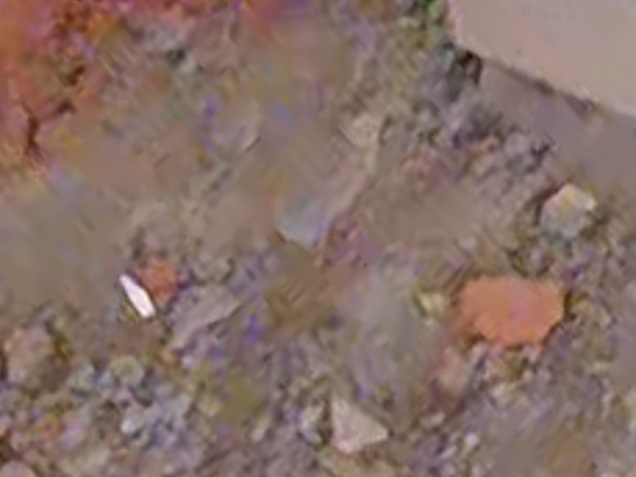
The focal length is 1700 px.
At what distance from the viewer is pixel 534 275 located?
0.897m

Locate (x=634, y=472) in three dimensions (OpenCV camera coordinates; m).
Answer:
(0.146, 0.109, 0.776)

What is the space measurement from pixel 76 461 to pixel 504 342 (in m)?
0.215

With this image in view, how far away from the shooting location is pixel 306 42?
2.977 feet

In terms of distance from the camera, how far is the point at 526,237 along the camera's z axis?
3.018 ft

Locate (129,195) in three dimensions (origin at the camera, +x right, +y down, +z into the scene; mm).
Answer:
(-94, -22, 889)

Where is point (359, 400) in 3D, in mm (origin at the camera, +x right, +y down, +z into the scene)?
(20, 77, 809)

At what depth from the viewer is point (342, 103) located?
937 millimetres

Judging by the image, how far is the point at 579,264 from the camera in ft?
2.973

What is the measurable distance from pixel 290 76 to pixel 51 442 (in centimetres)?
24.0

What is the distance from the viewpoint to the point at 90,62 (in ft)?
2.660

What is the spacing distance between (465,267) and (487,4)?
0.145 meters

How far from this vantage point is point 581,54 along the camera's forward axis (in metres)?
0.926

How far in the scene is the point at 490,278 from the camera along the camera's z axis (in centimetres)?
89.3

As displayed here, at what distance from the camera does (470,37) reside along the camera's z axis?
928 mm

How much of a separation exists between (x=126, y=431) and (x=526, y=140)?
28.6 cm
